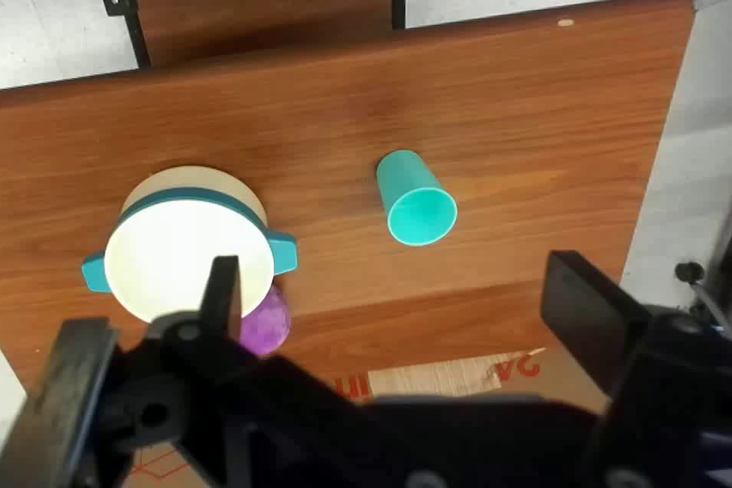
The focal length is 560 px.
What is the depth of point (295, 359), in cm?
57.2
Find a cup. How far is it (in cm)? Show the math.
Position in the image: (418, 203)
Edge pixels: (379, 162), (439, 238)
Span in pixels = sqrt((439 - 379)^2 + (238 - 162)^2) = 97 px
True span: about 7.5 cm
Distance = focal length * true span / span in pixels = 560 * 7.5 / 97 = 43.3 cm
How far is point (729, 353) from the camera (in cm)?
11.4
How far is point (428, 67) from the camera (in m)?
0.405
